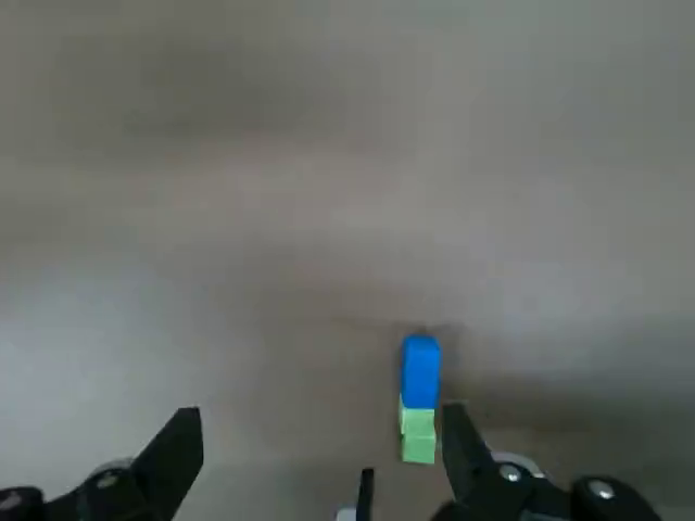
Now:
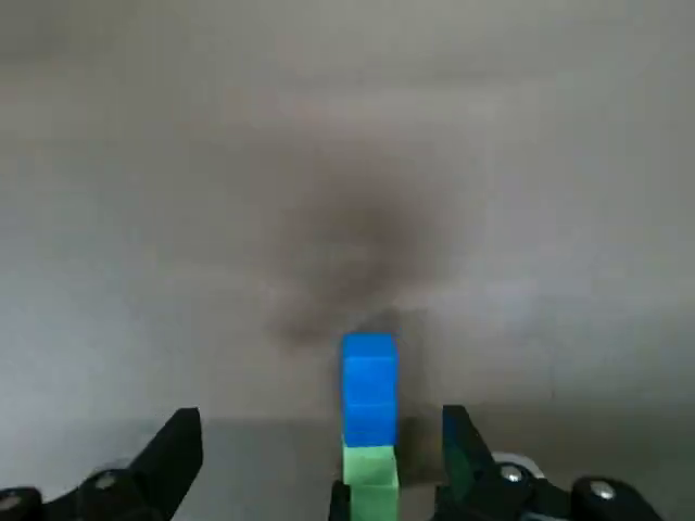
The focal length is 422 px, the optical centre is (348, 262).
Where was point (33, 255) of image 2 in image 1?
[217, 275]
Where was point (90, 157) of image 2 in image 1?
[260, 219]
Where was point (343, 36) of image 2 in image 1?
[416, 155]
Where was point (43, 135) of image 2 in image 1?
[235, 205]
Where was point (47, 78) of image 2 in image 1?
[242, 173]
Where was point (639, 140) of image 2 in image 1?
[592, 219]
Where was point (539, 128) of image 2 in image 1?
[531, 210]
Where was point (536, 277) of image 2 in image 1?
[529, 300]
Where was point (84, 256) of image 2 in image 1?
[248, 277]
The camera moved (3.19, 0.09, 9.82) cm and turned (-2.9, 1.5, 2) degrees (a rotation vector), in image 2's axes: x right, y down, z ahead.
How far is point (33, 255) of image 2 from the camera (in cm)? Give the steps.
Match in image 1: (217, 275)
Lens distortion: small
Without the rotation = (217, 275) rotated by (2.9, -1.5, -2) degrees = (205, 258)
Disparity in x = 205 − 33 = 172 px
Pixels from centre = 205 − 348 = -143 px
Depth = (focal length × move right − pixels from centre × move ahead) / disparity = (422 × 3.19 − (-143) × 9.82) / 172 = (1346.18 − (-1404.26)) / 172 = 2750.44 / 172 = 16.0 cm
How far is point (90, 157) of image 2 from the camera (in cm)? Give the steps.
Match in image 1: (260, 219)
Lens distortion: small
Without the rotation = (260, 219) rotated by (2.9, -1.5, -2) degrees = (246, 200)
Disparity in x = 246 − 90 = 156 px
Pixels from centre = 246 − 348 = -102 px
Depth = (focal length × move right − pixels from centre × move ahead) / disparity = (422 × 3.19 − (-102) × 9.82) / 156 = (1346.18 − (-1001.64)) / 156 = 2347.82 / 156 = 15.1 cm
